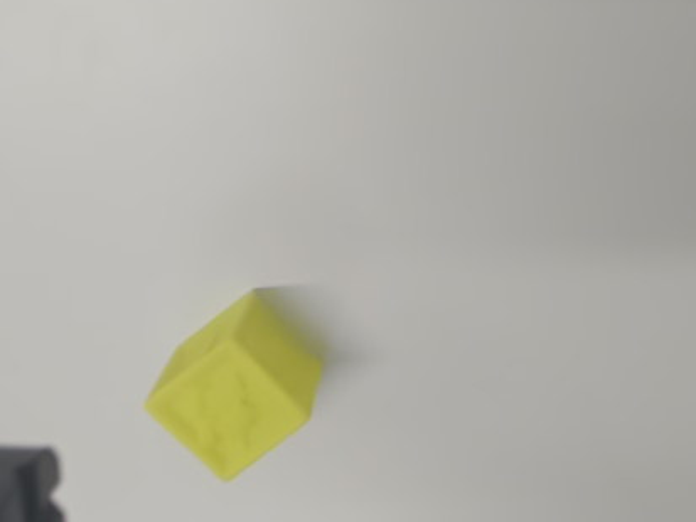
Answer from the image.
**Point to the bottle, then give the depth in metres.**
I don't see the bottle anywhere in the frame.

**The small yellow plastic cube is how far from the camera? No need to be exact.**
0.39 m

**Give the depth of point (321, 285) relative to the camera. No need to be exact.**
0.42 m

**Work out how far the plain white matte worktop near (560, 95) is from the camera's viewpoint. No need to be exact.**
0.38 m

